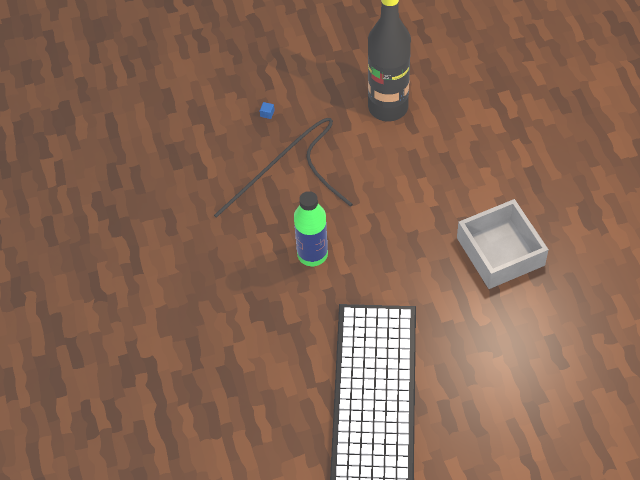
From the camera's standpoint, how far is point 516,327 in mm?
2089

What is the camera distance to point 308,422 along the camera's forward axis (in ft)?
6.588

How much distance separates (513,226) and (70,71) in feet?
2.999

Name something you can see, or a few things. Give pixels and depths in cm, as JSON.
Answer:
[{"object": "bottle", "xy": [310, 230], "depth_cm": 207.4}]

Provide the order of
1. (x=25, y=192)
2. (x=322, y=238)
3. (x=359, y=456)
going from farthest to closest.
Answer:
(x=25, y=192) → (x=322, y=238) → (x=359, y=456)

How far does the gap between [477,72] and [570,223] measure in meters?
0.379

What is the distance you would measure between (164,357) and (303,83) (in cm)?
63.1

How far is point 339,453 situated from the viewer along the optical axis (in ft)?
6.437

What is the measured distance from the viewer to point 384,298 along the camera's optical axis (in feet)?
6.985

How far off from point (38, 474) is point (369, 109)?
90.1 centimetres

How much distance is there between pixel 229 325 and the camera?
2111 millimetres

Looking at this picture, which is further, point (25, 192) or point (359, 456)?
point (25, 192)

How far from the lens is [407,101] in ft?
7.632

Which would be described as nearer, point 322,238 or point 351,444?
point 351,444

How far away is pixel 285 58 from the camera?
2.432 metres

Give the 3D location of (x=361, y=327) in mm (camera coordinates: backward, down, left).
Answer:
(-2084, 146, -69)

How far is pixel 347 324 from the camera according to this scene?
82.06 inches

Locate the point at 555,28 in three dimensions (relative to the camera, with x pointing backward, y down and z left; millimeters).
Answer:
(-2450, -416, -463)
